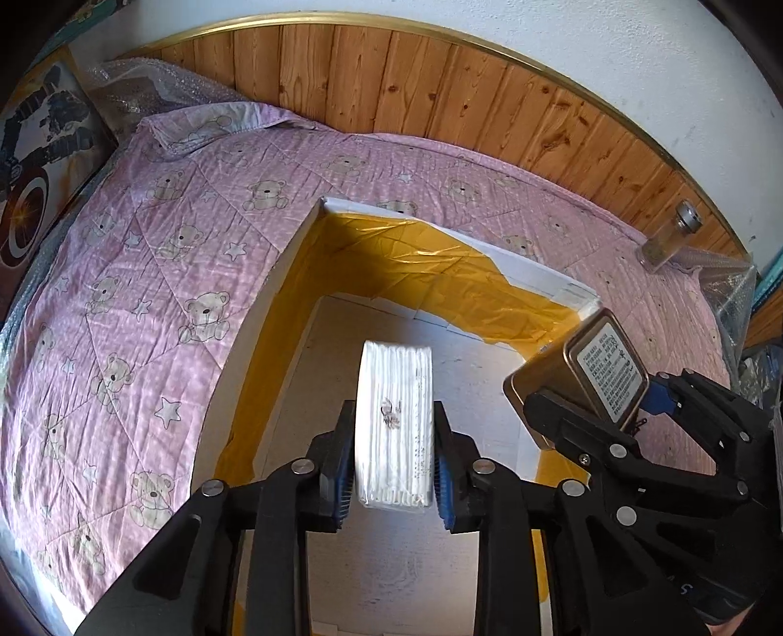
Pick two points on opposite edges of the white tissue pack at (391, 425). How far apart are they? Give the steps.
Real span ≈ 2.5 cm
Edge pixels: (355, 425), (433, 425)
Span in pixels = 433 - 355 = 78 px
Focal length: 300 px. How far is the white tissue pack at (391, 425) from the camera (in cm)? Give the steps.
Depth = focal length × real span / span in pixels = 300 × 2.5 / 78 = 9.6 cm
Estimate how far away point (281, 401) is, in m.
0.23
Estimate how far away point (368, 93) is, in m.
0.39
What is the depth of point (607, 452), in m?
0.08
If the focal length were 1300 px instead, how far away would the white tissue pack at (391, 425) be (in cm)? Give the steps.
Depth = focal length × real span / span in pixels = 1300 × 2.5 / 78 = 41.7 cm
